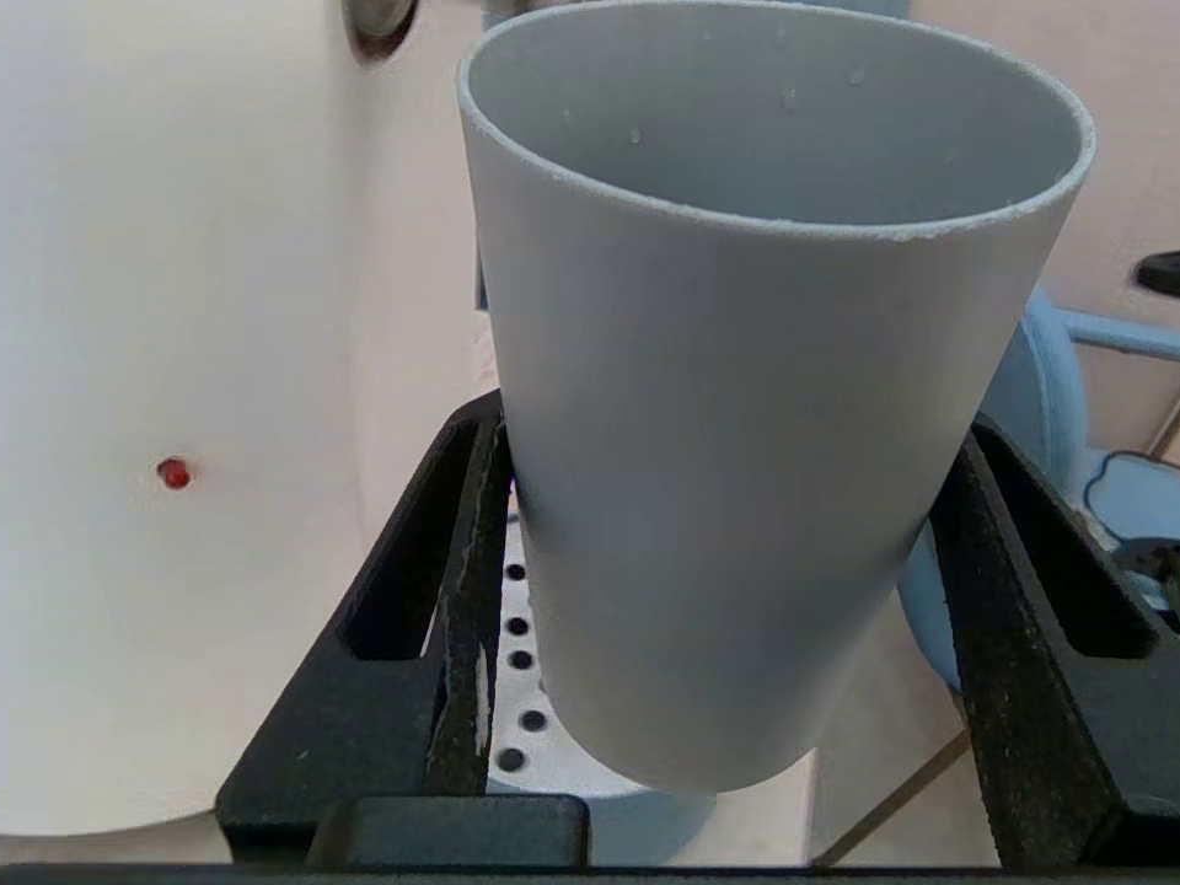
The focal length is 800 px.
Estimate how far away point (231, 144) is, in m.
0.16
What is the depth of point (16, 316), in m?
0.16
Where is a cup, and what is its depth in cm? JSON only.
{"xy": [736, 406], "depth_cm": 8.7}
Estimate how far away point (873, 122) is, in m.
0.12
